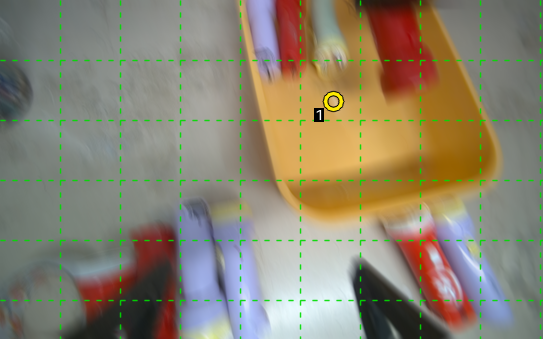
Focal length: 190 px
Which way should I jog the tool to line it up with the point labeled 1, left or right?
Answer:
Right
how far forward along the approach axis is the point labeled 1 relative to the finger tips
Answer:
~22.7 cm
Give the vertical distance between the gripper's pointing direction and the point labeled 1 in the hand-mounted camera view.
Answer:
Up by 4.0 cm
